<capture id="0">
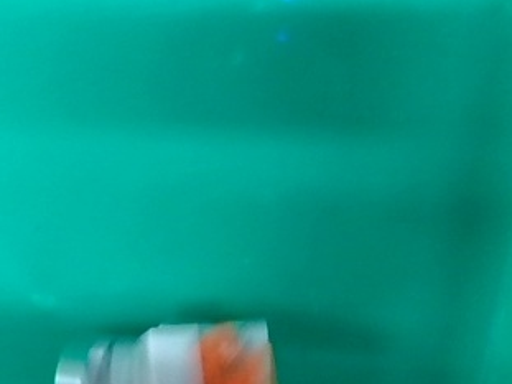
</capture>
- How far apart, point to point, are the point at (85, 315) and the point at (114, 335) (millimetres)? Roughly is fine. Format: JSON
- {"answer_mm": 12}
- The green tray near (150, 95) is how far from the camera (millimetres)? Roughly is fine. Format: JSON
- {"answer_mm": 181}
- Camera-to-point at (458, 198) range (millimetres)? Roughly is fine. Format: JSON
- {"answer_mm": 186}
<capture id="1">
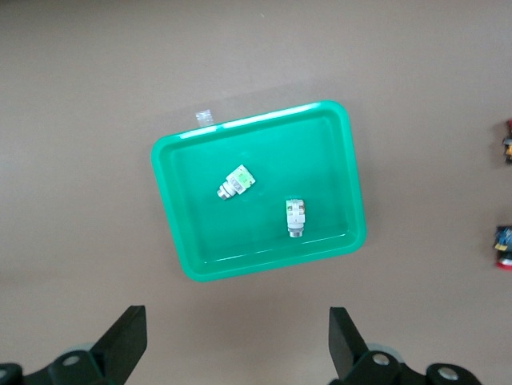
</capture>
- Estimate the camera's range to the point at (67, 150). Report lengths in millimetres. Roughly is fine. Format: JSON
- {"answer_mm": 539}
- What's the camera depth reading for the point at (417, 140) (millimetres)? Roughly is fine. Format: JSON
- {"answer_mm": 527}
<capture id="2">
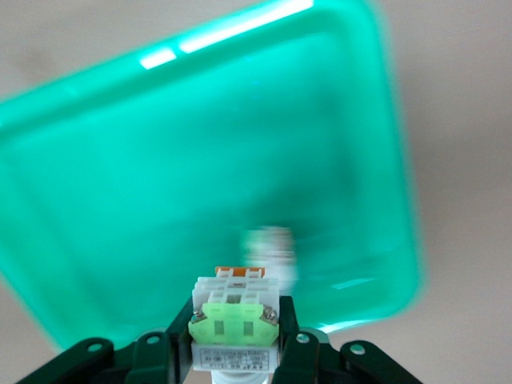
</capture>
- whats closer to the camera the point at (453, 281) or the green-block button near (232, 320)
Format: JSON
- {"answer": "green-block button near (232, 320)"}
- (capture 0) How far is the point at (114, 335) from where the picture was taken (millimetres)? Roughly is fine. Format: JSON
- {"answer_mm": 211}
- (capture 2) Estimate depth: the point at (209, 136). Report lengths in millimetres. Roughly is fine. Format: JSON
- {"answer_mm": 240}
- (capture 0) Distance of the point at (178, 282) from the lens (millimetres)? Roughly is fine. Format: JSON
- {"answer_mm": 202}
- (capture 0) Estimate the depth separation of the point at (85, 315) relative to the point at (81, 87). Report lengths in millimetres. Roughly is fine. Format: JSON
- {"answer_mm": 27}
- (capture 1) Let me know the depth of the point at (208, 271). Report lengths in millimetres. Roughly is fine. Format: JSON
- {"answer_mm": 564}
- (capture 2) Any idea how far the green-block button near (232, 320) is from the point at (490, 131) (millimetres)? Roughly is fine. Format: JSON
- {"answer_mm": 241}
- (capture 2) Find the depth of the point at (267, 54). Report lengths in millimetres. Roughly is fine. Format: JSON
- {"answer_mm": 216}
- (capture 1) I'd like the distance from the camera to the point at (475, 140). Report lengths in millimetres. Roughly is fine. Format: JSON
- {"answer_mm": 526}
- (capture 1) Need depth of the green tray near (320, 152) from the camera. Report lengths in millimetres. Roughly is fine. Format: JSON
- {"answer_mm": 534}
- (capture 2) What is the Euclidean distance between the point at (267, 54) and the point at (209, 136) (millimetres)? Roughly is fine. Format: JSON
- {"answer_mm": 72}
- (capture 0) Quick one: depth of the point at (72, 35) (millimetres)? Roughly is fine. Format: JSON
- {"answer_mm": 176}
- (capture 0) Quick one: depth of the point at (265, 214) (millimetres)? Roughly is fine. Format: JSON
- {"answer_mm": 192}
